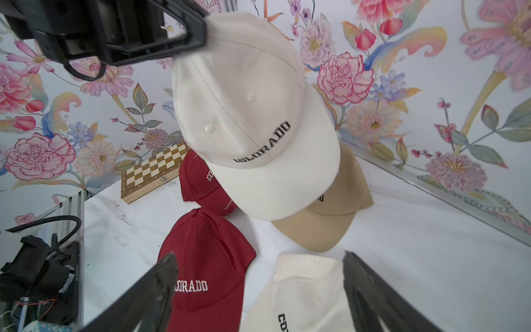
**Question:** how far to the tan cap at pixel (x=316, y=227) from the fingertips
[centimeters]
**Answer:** Roughly 32.5 cm.

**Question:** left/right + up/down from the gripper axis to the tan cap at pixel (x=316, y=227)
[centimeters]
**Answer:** 11.6 cm to the right and 20.4 cm down.

